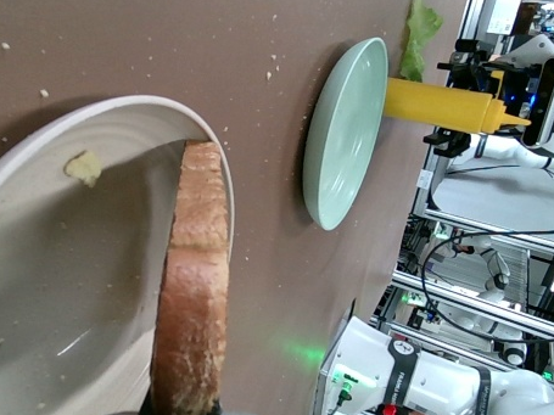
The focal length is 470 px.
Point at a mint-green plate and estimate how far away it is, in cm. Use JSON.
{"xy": [350, 106], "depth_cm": 50.3}
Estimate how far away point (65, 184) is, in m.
0.187
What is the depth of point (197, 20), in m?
0.242
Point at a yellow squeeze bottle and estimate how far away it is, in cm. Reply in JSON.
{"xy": [452, 108], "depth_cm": 54.3}
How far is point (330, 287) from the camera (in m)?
0.725
